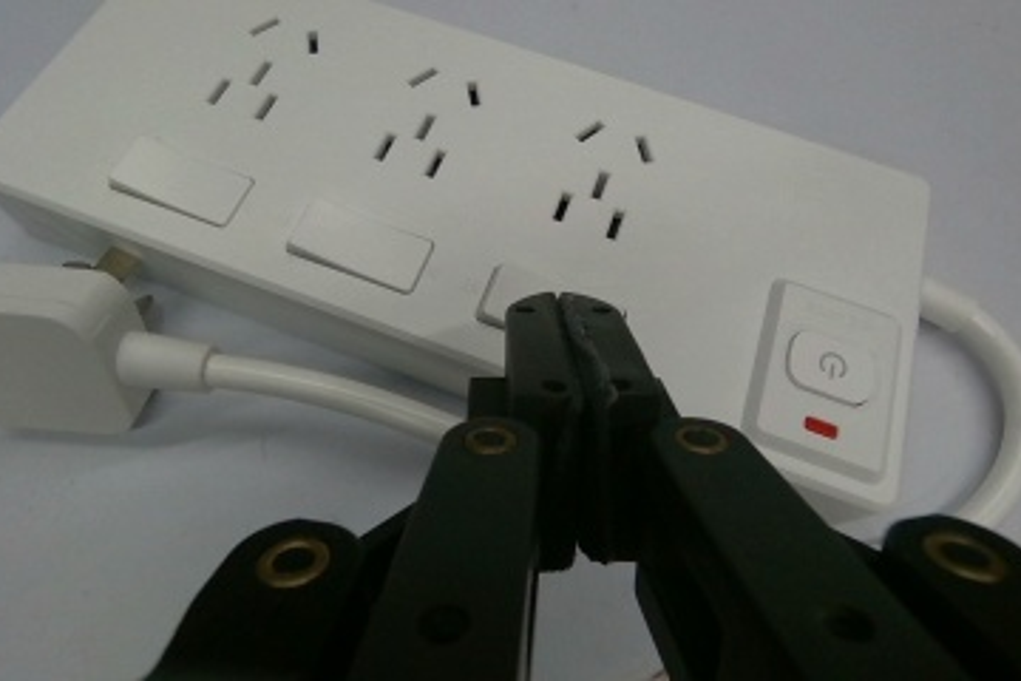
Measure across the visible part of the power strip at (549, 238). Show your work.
Actual size ~ 21.4 cm
Endpoints: (42, 76), (911, 355)
Size in the image = sqrt((911 - 42)**2 + (355 - 76)**2) = 913 px
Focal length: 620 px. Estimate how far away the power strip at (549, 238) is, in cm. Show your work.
Distance = focal length * actual size / size in the image = 620 * 21.4 / 913 = 14.5 cm
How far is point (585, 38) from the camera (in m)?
0.200
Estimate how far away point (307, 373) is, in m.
0.130
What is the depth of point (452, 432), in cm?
7.5
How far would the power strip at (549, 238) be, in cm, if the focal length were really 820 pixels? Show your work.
Distance = focal length * actual size / size in the image = 820 * 21.4 / 913 = 19.2 cm
